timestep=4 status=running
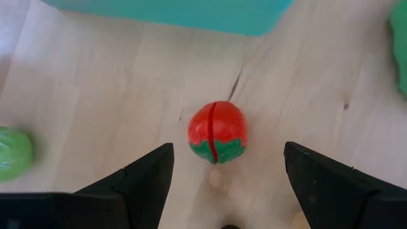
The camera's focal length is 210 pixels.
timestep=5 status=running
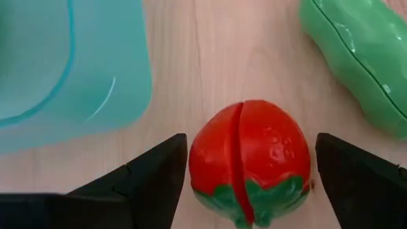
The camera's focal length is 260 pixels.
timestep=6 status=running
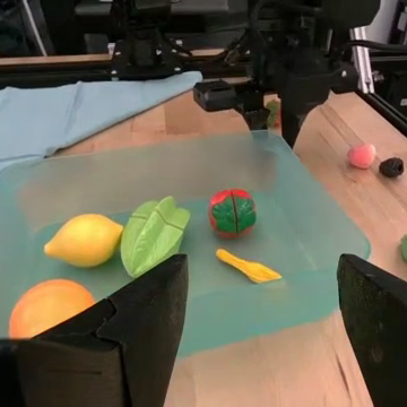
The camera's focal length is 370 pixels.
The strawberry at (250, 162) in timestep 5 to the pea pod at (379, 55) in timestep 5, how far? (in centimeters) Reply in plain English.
Straight-line distance, the strawberry at (250, 162) in timestep 5 to the pea pod at (379, 55) in timestep 5: 5.7cm.

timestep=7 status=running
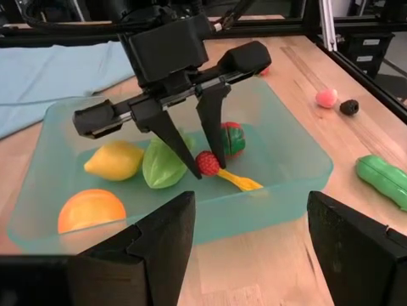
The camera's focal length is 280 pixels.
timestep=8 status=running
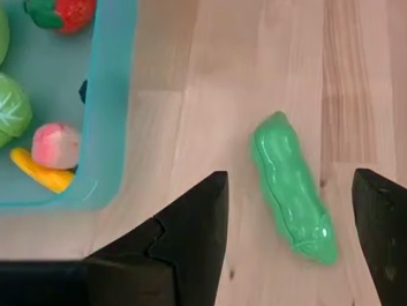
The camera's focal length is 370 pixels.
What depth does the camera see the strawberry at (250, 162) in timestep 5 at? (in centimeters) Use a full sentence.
The strawberry at (250, 162) in timestep 5 lies at roughly 8.3cm from the camera.

